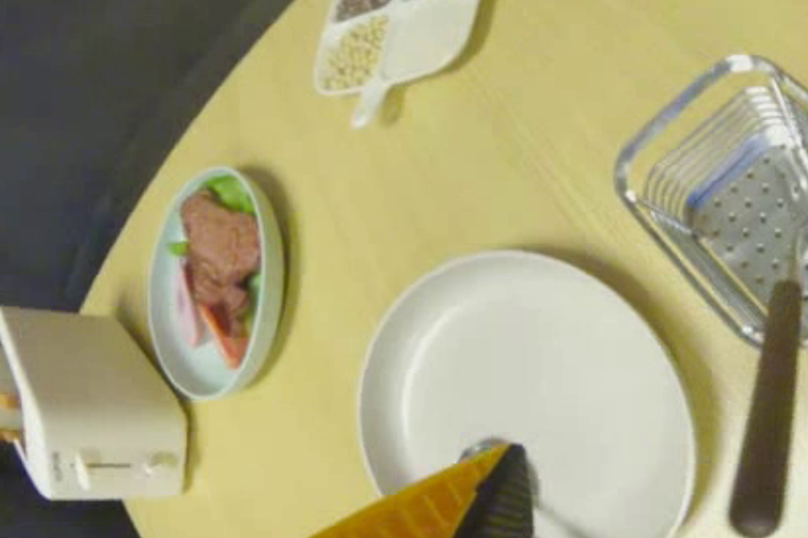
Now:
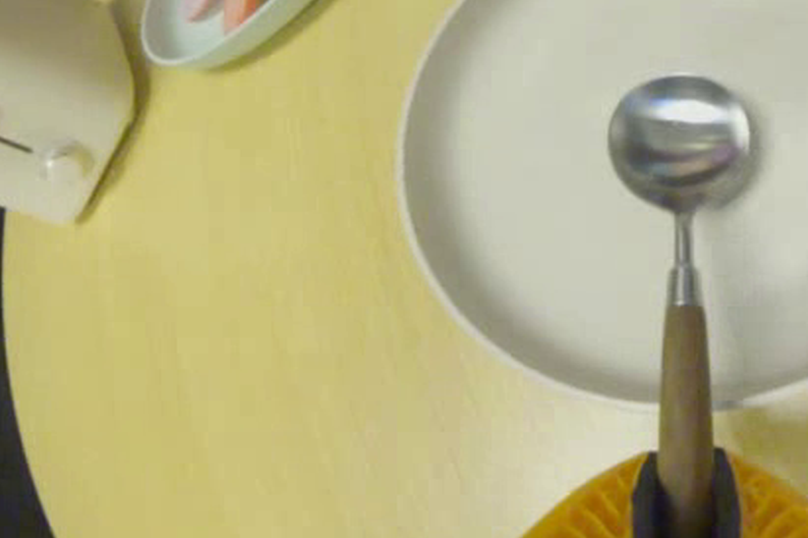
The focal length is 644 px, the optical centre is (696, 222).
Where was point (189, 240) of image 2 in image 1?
[271, 513]
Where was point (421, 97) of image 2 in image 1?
[372, 438]
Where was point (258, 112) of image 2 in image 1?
[277, 425]
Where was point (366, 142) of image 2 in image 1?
[355, 450]
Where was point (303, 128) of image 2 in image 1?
[312, 439]
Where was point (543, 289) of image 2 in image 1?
out of view
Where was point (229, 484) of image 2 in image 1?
out of view
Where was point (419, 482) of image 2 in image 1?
out of view
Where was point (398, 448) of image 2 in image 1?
out of view
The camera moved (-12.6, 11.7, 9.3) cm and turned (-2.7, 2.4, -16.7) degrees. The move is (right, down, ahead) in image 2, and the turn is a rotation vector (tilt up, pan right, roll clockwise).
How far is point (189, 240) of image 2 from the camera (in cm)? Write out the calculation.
In image 1: (271, 513)
Lens distortion: too large to triangulate
Depth ≈ 25.1 cm
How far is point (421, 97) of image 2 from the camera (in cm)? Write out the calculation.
In image 1: (372, 438)
Lens distortion: too large to triangulate
Depth ≈ 21.4 cm
